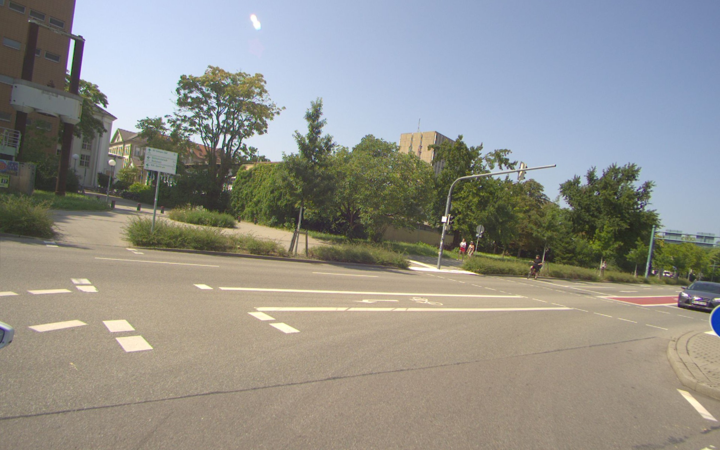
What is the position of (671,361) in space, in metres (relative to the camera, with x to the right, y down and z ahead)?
(5.56, 2.18, 6.63)

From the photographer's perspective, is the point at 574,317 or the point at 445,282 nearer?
the point at 574,317

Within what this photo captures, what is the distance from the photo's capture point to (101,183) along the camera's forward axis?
6918 cm

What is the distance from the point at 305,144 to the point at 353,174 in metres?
8.69

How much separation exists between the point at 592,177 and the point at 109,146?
9700 centimetres

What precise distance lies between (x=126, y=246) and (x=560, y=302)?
15.6 metres

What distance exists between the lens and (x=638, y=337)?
8.74m

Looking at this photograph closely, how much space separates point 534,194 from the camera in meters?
51.2

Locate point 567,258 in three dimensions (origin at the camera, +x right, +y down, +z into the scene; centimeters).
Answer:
(3280, 354, 5907)

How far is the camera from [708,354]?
7200 mm

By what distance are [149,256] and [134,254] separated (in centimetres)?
50

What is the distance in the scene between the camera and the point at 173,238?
533 inches

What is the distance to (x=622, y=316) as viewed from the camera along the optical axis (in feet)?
40.0

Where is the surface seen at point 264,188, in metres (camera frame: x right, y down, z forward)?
(-9.22, -4.29, 35.02)

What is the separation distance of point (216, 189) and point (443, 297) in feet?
129

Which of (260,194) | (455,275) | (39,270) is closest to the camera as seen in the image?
(39,270)

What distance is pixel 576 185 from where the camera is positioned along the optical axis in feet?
224

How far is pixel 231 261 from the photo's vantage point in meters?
12.6

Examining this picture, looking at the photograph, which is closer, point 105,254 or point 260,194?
point 105,254

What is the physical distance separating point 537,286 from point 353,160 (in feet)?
44.4

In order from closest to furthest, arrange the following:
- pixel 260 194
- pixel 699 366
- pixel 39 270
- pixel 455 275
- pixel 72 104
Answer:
pixel 699 366 → pixel 39 270 → pixel 455 275 → pixel 72 104 → pixel 260 194

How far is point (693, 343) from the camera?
26.9 ft

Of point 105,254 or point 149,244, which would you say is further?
point 149,244
